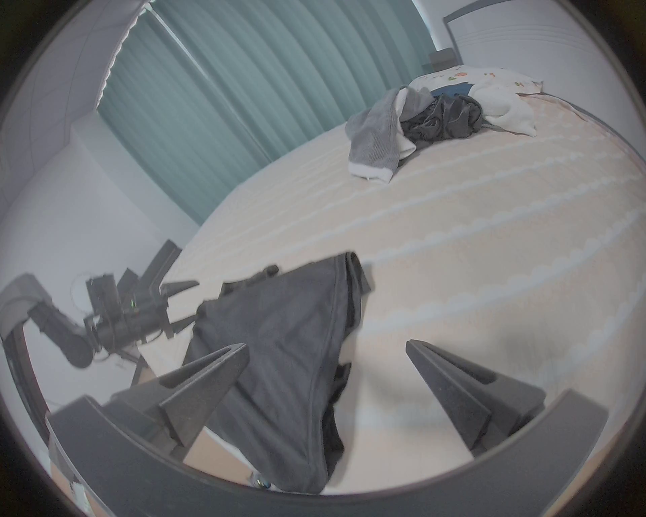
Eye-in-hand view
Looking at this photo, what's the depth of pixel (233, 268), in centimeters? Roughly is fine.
38cm
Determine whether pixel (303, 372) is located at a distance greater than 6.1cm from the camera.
yes
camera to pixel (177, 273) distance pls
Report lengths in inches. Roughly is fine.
28in
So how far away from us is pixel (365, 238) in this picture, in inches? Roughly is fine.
9in
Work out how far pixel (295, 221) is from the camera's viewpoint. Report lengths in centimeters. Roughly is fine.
36cm
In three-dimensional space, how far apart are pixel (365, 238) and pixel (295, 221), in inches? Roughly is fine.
7in
